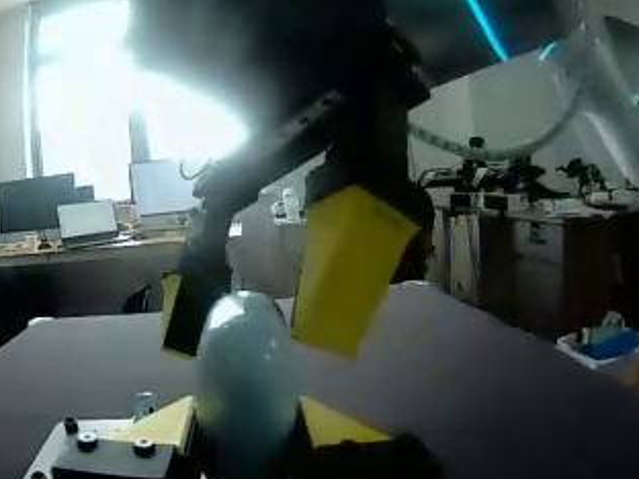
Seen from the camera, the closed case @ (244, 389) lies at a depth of 0.3 ft.
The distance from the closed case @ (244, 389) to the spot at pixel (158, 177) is 7.9 ft.
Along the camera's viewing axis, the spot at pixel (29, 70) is 7.8 ft out.
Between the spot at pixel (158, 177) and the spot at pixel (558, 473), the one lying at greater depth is the spot at pixel (158, 177).
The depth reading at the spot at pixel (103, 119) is 8.4 ft.
